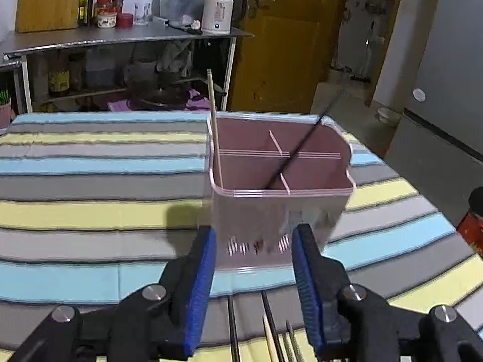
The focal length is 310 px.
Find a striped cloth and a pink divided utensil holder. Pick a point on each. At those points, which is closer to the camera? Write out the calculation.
Striped cloth: at (76, 209), depth ≈ 34.1 cm
Pink divided utensil holder: at (255, 220), depth ≈ 28.9 cm
Depths: 28.9 < 34.1
Closer to the camera: pink divided utensil holder
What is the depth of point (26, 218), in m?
0.304
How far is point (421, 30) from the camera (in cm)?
248.4
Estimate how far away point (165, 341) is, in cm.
6.5
